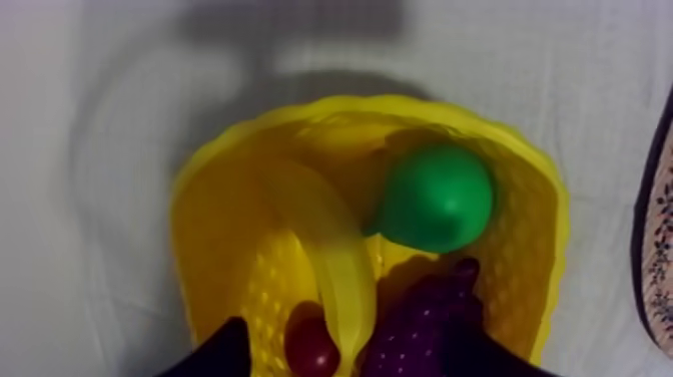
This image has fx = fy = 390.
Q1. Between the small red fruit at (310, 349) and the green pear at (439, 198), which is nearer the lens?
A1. The green pear, it seems.

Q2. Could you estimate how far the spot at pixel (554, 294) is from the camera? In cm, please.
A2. Approximately 15.4 cm.

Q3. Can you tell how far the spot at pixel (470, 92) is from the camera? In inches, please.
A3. It's about 9.6 in away.

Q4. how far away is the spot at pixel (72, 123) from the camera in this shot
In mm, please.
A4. It's 319 mm away.

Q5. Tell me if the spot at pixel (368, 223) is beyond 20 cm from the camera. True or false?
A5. true

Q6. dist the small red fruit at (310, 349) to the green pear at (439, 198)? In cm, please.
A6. Around 14.6 cm.

